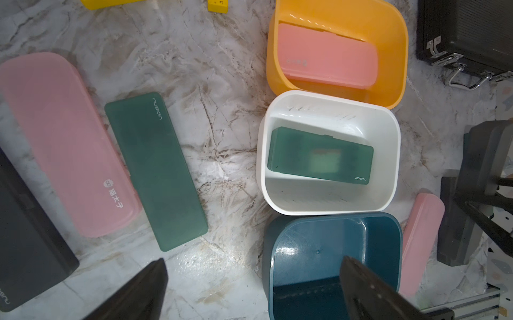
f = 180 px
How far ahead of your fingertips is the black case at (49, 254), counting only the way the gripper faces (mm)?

The black case at (49, 254): 82mm.

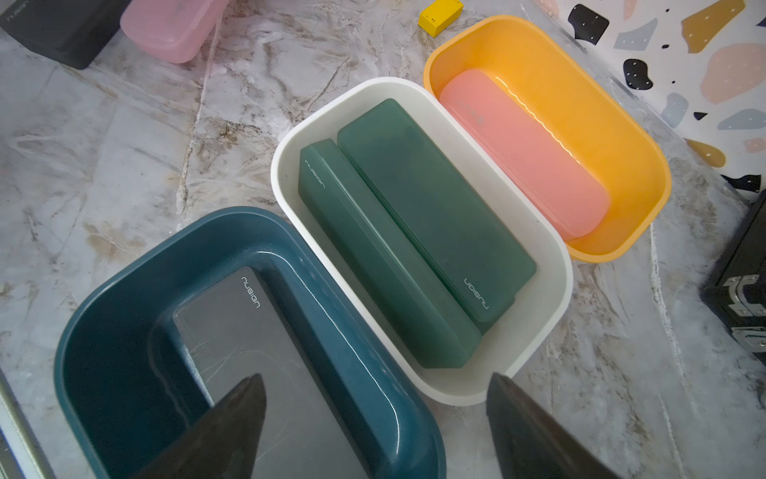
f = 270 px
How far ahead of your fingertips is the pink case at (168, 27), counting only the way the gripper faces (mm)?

The pink case at (168, 27): 285mm.

